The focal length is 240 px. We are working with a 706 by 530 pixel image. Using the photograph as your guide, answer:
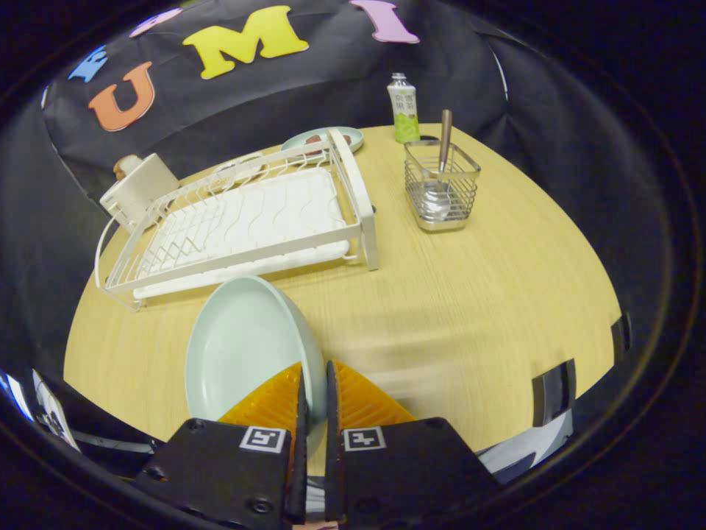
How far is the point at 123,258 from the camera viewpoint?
0.25 meters

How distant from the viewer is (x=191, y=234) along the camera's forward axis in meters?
0.37

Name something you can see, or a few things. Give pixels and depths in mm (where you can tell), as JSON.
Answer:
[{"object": "dish rack", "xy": [254, 221], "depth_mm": 363}, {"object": "bench", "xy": [467, 309], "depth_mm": 241}, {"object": "basket", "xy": [441, 188]}, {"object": "spoon", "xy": [443, 147]}]

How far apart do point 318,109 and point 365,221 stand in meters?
0.66

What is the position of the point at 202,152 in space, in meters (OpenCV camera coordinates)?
(-0.506, -0.465, 0.615)

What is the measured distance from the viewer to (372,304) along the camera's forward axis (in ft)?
0.86

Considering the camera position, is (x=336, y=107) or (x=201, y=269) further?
(x=336, y=107)

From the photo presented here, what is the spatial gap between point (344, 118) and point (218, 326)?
773 mm

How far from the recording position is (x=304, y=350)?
11.8 cm

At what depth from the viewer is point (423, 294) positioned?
0.858ft

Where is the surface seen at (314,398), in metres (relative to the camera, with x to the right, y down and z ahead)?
(-0.016, 0.075, 0.097)

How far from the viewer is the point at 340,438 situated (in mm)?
62

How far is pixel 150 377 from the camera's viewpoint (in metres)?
0.20

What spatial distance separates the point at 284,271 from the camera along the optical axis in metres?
0.30

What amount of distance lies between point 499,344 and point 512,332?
0.082ft

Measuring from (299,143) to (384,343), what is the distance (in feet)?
1.96

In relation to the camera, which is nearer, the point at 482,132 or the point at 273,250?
the point at 273,250
